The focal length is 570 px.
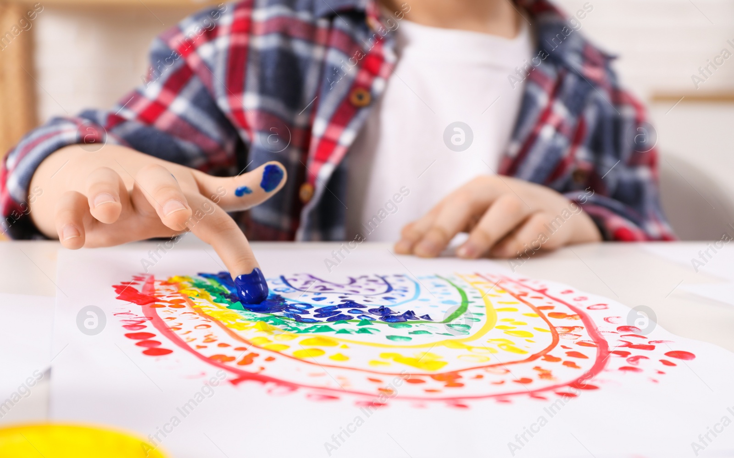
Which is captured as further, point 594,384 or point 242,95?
point 242,95

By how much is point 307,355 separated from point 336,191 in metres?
0.45

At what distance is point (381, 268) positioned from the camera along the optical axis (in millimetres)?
446

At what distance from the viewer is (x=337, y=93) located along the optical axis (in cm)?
68

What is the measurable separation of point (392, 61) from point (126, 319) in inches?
20.4

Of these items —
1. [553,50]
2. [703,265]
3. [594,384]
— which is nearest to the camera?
[594,384]

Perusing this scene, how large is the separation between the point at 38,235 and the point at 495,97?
1.86 ft

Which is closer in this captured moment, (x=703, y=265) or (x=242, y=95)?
(x=703, y=265)

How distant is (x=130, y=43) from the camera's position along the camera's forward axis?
191 cm

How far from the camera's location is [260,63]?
676 mm

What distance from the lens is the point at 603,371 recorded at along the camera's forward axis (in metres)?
0.25

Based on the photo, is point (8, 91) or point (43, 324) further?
point (8, 91)

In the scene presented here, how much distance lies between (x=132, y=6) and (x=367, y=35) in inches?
52.1

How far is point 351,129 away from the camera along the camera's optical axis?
2.22 feet

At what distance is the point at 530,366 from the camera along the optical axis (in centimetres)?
25

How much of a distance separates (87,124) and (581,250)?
50 cm

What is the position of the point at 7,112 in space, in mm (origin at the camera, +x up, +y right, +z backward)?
(362, -1115, -1762)

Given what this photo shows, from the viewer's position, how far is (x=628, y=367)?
26cm

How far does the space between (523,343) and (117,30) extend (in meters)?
1.99

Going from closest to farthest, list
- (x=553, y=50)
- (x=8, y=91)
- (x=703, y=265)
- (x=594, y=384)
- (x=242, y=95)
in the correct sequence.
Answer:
(x=594, y=384)
(x=703, y=265)
(x=242, y=95)
(x=553, y=50)
(x=8, y=91)

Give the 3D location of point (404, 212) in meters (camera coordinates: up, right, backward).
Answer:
(0.02, 0.05, -0.74)

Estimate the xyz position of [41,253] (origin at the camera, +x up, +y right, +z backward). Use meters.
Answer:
(-0.02, -0.25, -0.43)

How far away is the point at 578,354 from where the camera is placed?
0.88ft
